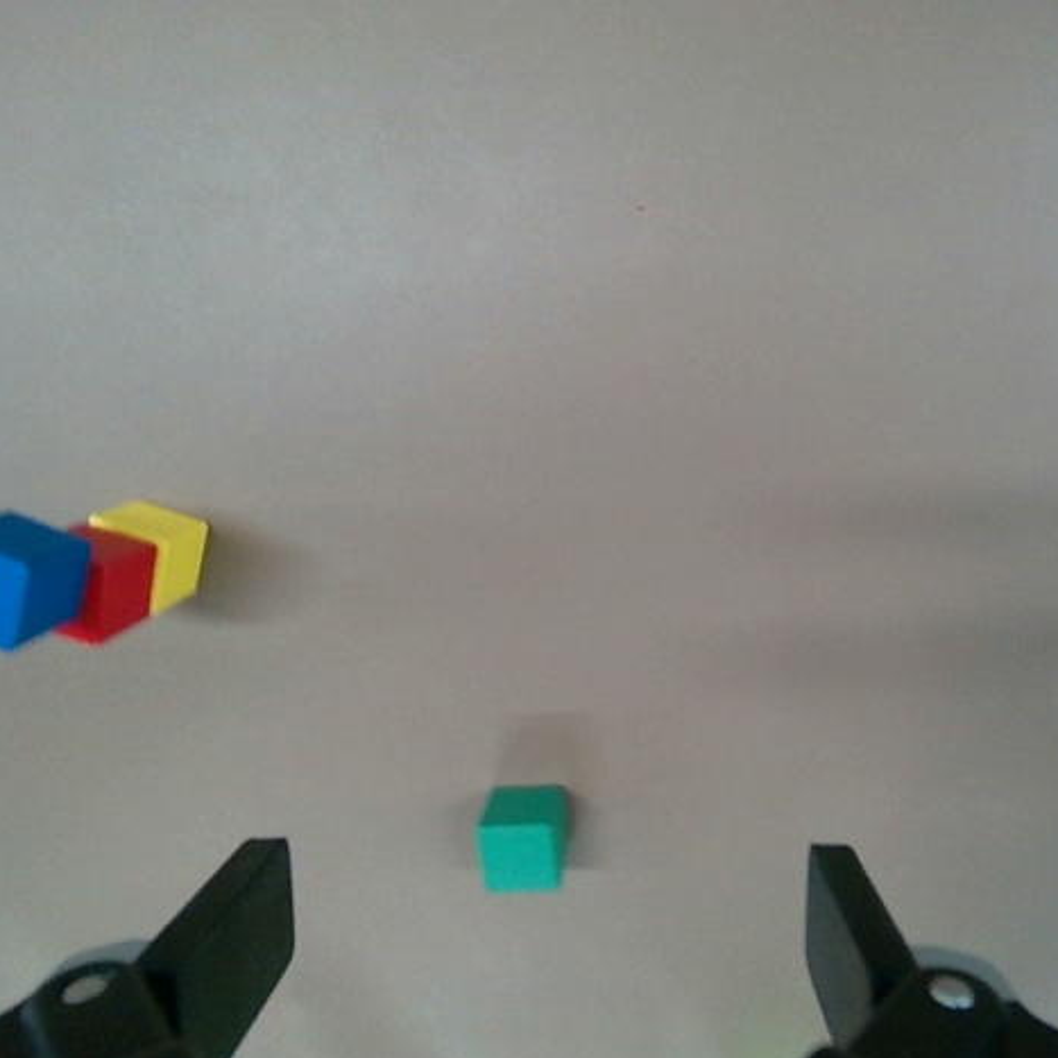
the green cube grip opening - 5.7 cm
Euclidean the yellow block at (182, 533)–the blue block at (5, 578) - 12.0 cm
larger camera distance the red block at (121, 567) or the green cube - the green cube
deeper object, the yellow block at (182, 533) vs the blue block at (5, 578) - the yellow block
